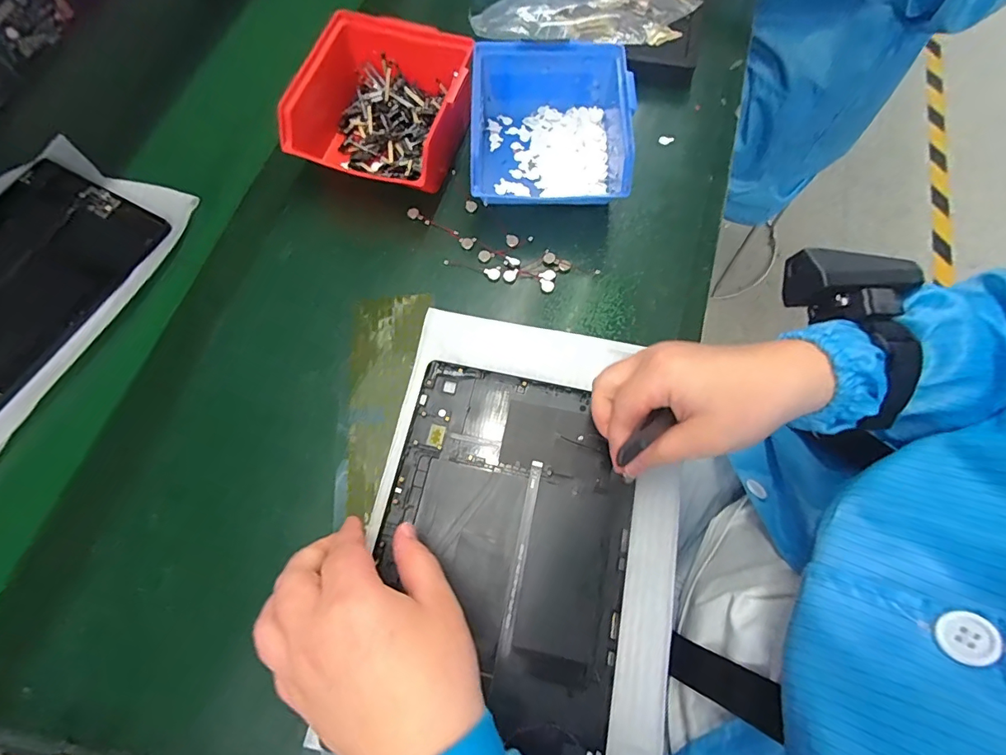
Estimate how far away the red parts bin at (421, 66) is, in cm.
39.6
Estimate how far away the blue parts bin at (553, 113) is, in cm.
38.9
